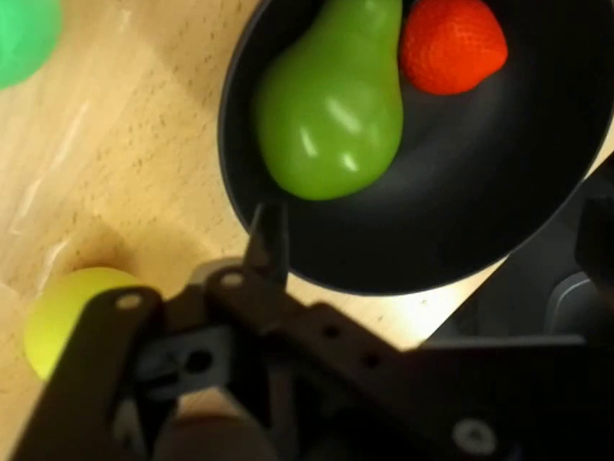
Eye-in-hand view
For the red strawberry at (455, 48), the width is four centimetres.
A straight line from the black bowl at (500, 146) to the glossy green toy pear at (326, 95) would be twelve centimetres long.
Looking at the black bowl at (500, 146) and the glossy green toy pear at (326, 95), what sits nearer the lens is the glossy green toy pear.
